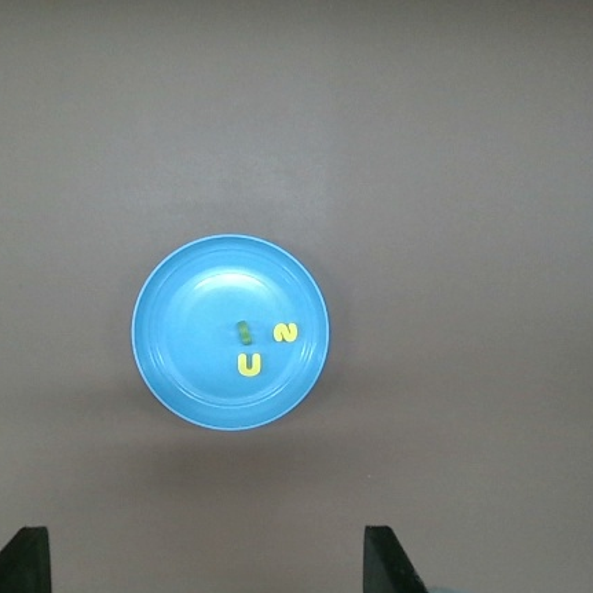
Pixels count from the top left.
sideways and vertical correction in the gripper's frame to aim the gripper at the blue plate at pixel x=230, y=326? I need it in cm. It's 0.3 cm to the left and 3.8 cm up in the gripper's frame.
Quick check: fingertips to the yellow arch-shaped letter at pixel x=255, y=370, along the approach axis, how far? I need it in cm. 38.9 cm from the fingertips.
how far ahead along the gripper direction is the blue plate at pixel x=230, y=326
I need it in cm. 39.1 cm.
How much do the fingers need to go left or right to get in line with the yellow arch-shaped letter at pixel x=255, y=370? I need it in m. Best guess: 0.023 m to the right.
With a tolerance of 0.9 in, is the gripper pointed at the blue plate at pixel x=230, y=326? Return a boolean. False
